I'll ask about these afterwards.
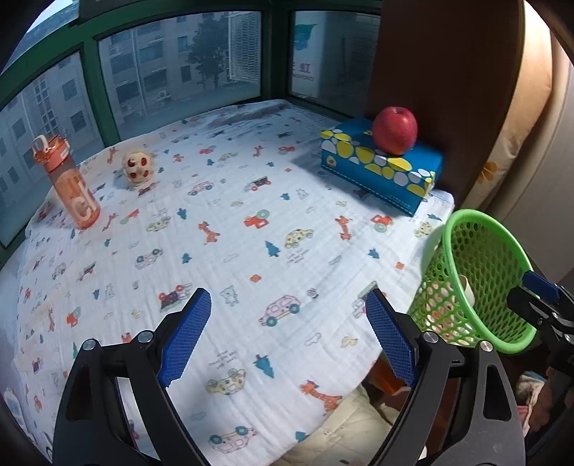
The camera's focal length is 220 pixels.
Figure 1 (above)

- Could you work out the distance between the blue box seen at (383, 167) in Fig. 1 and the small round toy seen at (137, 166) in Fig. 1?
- Approximately 48.6 cm.
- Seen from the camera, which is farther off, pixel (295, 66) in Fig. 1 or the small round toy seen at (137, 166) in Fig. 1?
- Pixel (295, 66) in Fig. 1 is further.
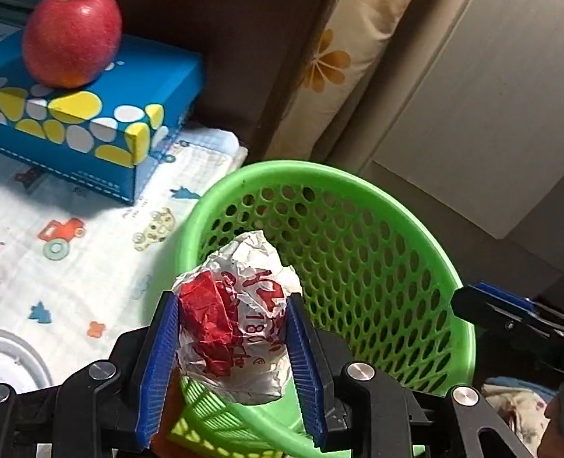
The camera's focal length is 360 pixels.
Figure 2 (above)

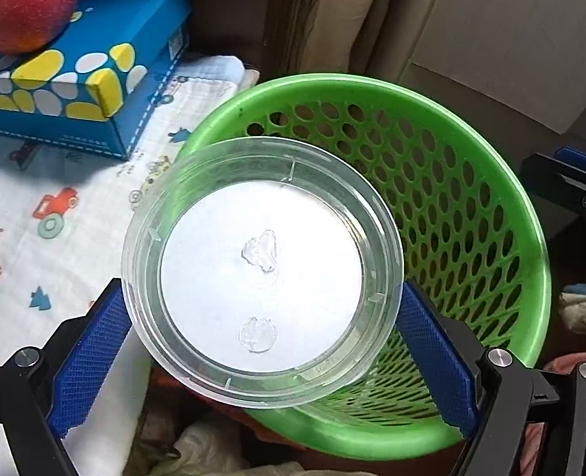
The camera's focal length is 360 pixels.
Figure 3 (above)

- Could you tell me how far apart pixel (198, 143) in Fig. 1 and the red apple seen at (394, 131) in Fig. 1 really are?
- About 48.1 cm apart.
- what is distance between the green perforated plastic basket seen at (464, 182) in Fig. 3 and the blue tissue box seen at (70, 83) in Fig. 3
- Estimated: 31.1 cm.
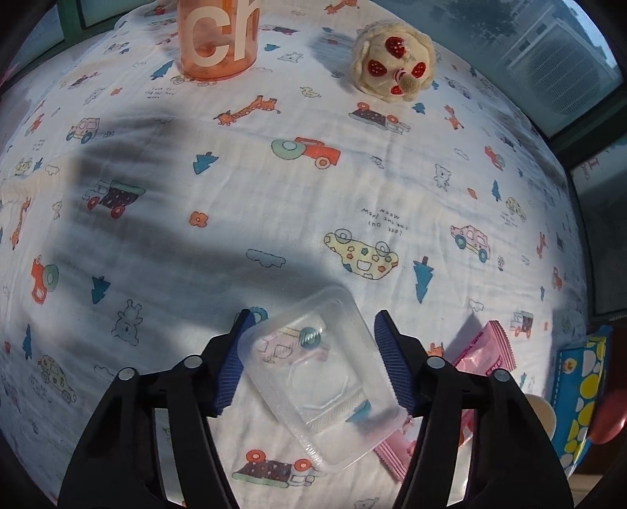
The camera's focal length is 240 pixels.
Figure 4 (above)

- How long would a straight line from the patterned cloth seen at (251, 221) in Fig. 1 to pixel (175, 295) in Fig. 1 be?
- Around 16.6 cm.
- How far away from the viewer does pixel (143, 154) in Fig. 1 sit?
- Pixel (143, 154) in Fig. 1 sits about 39.1 cm away.
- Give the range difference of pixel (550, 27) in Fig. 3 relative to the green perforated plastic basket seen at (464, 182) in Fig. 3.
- 9.2 cm farther.
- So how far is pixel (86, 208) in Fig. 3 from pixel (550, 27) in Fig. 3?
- Roughly 65.0 cm in a straight line.
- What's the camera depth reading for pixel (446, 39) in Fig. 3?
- Looks like 46.4 cm.
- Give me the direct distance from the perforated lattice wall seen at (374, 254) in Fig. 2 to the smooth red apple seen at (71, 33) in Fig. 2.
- Looks like 35.7 cm.
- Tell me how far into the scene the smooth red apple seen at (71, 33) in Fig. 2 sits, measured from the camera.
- The depth is 19.8 cm.
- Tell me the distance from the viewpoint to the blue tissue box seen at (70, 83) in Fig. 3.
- The blue tissue box seen at (70, 83) in Fig. 3 sits about 17.3 cm away.
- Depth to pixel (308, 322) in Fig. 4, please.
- Maybe 13.1 cm.
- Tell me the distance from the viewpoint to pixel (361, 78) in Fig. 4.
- Roughly 17.7 cm from the viewpoint.
